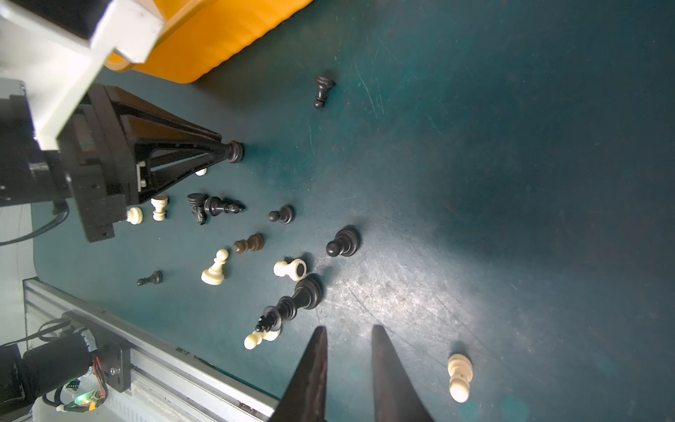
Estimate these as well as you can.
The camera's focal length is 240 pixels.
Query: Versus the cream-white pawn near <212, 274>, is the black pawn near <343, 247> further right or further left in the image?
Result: Right.
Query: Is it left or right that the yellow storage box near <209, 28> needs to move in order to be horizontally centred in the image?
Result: Right.
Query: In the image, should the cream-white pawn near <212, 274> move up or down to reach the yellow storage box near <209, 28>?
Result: Up.
